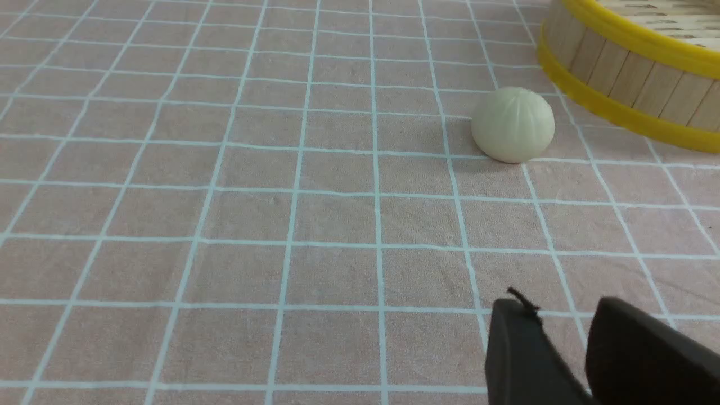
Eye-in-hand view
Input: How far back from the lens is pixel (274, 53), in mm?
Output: It's about 425 millimeters away.
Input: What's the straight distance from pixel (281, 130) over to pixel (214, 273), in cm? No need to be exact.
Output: Close to 13 centimeters.
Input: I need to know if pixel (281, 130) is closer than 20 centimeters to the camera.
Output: no
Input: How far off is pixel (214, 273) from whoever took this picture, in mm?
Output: It's roughly 256 millimeters from the lens.
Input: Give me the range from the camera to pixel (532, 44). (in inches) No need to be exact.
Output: About 19 inches from the camera.
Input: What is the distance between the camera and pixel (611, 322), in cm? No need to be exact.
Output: Depth: 10 centimeters.
